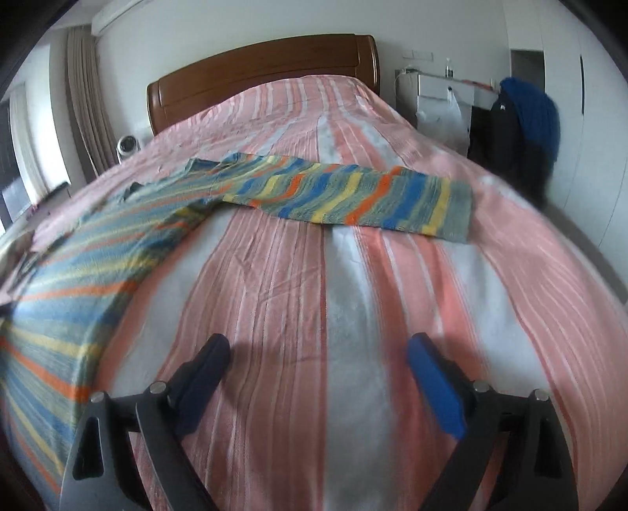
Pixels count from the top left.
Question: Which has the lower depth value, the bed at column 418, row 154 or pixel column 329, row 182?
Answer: Pixel column 329, row 182.

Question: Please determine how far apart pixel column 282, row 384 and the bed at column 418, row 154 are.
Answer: 32.1 cm.

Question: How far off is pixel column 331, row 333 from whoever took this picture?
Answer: 10.8 cm.

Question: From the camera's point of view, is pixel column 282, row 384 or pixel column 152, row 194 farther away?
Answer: Pixel column 152, row 194.

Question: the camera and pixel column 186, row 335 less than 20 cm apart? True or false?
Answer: True.

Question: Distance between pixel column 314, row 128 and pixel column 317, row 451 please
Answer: 51.8 cm.

